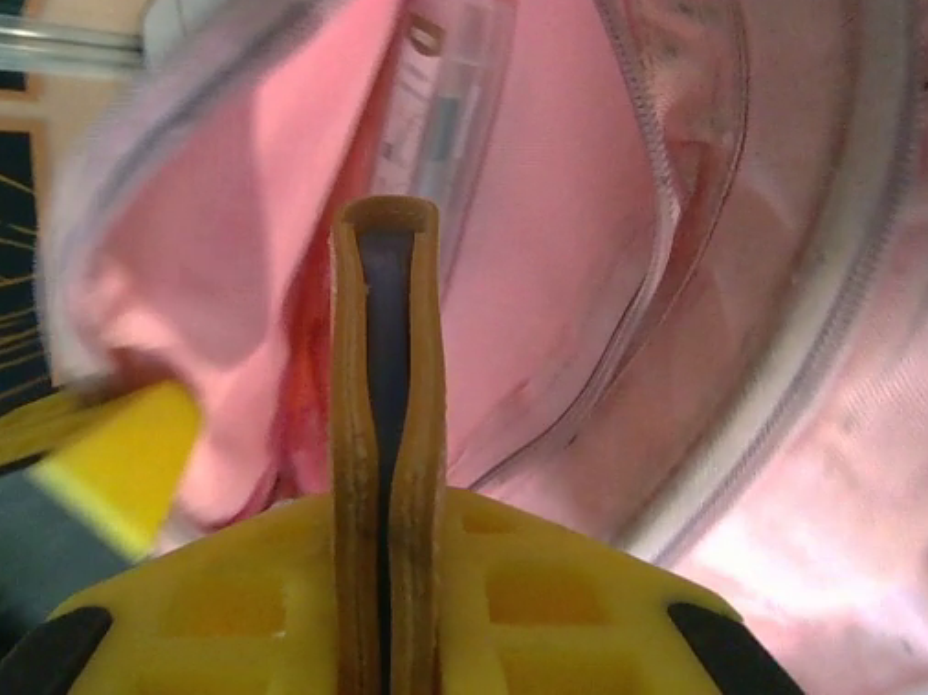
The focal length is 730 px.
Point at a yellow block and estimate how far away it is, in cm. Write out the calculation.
Location: (116, 474)
Opposite edges: (82, 519), (187, 393)
Apparent size = sqrt((187 - 82)^2 + (519 - 393)^2) = 164 px
True size: about 3.8 cm
Distance from the camera = focal length * true size / apparent size = 730 * 3.8 / 164 = 16.9 cm
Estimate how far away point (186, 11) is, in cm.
67.1
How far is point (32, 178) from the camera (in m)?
0.746
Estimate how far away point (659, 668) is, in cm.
5.6
